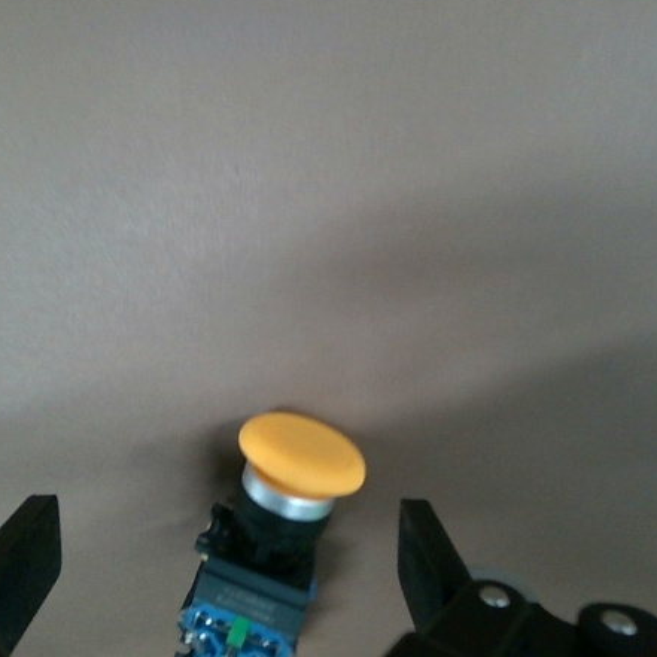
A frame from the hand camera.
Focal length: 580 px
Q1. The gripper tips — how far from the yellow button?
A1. 0.9 inches

